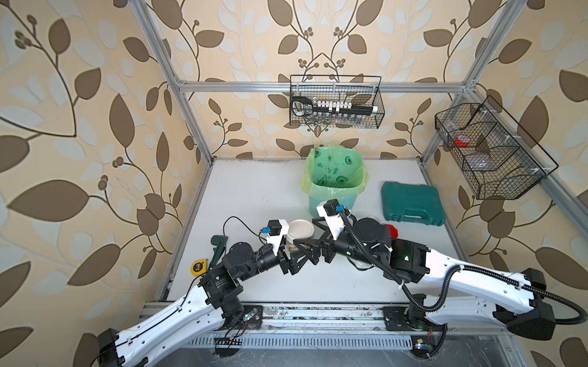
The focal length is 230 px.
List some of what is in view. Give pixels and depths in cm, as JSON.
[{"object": "yellow-green bin liner bag", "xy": [331, 173], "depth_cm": 100.3}, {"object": "green plastic tool case", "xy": [416, 203], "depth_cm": 98.3}]
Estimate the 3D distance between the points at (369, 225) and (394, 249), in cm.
9.3
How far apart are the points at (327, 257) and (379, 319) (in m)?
0.412
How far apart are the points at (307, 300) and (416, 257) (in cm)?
46.4
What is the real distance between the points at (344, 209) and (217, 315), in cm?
46.5
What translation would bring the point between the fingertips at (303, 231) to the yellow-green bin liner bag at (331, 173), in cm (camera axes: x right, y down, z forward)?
12.5, -17.1, 38.7
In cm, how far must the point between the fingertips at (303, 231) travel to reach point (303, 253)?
6.0
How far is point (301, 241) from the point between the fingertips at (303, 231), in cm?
6.2
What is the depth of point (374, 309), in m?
0.782
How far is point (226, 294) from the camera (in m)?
0.528
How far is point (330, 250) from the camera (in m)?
0.536
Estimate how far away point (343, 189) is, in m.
0.777
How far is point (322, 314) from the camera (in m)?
0.762
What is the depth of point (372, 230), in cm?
45.6
